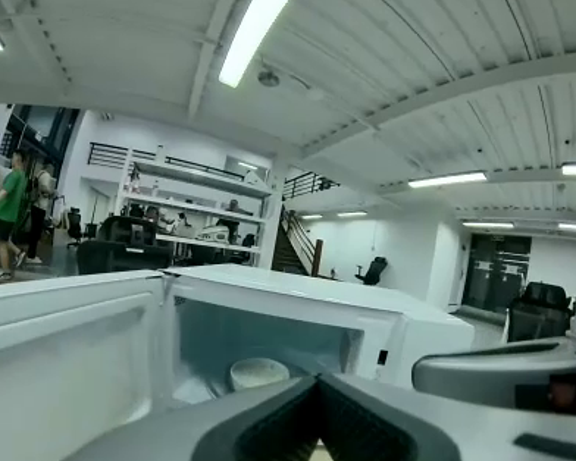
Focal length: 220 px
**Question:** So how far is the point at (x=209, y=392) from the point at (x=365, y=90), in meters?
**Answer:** 2.83 m

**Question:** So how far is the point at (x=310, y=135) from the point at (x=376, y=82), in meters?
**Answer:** 1.51 m

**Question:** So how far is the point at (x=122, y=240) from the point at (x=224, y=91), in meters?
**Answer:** 2.46 m

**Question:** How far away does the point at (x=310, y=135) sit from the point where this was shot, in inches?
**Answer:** 137 in

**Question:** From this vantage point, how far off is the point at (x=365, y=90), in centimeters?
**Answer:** 222 cm

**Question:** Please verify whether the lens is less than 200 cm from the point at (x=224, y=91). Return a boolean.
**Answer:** false

